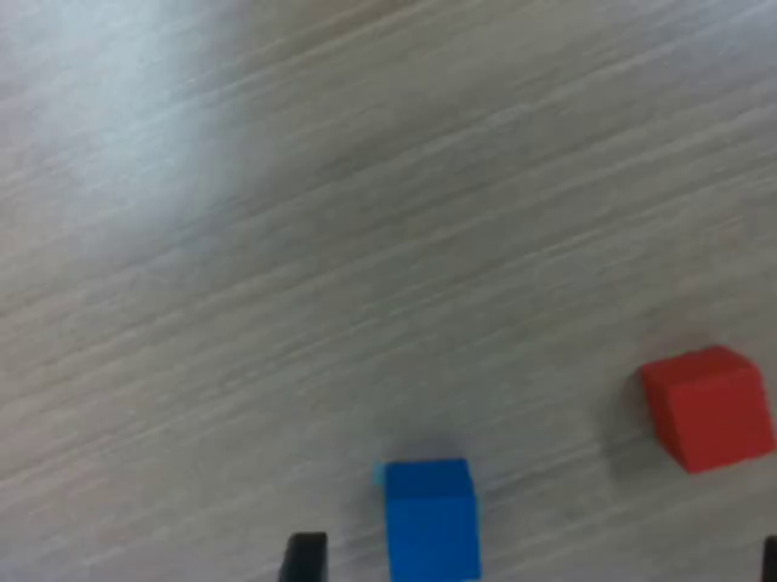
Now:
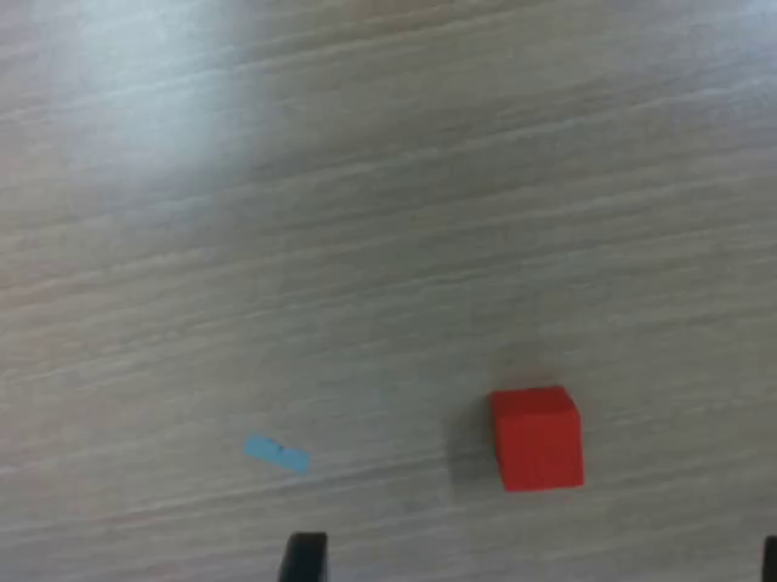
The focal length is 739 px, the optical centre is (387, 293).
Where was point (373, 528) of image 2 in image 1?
[531, 545]
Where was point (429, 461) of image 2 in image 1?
[580, 458]
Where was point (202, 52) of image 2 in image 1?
[250, 50]
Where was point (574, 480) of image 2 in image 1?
[766, 446]
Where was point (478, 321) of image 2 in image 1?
[609, 288]
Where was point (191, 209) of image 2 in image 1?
[267, 224]
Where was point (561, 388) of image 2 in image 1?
[721, 347]
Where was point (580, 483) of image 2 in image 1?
[773, 447]
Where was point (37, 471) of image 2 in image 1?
[149, 545]
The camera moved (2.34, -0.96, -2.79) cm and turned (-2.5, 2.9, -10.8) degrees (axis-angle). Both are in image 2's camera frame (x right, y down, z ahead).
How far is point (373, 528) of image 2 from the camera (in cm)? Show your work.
Same point in image 1: (531, 545)
Lens distortion: small
With the camera's turn undone = (531, 545) rotated by (2.5, -2.9, 10.8) degrees = (445, 527)
Disparity in x = 445 − 373 = 72 px
Pixels from centre = 445 − 387 = 58 px
Depth = (focal length × move right − pixels from centre × move ahead) ÷ disparity = (739 × 2.34 − 58 × (-2.79)) ÷ 72 = (1729.26 − (-161.82)) ÷ 72 = 1891.08 ÷ 72 = 26.3 cm
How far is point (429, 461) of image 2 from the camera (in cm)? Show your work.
Same point in image 1: (580, 458)
Lens distortion: small
With the camera's turn undone = (580, 458) rotated by (2.5, -2.9, 10.8) degrees = (509, 452)
Disparity in x = 509 − 429 = 80 px
Pixels from centre = 509 − 387 = 122 px
Depth = (focal length × move right − pixels from centre × move ahead) ÷ disparity = (739 × 2.34 − 122 × (-2.79)) ÷ 80 = (1729.26 − (-340.38)) ÷ 80 = 2069.64 ÷ 80 = 25.9 cm
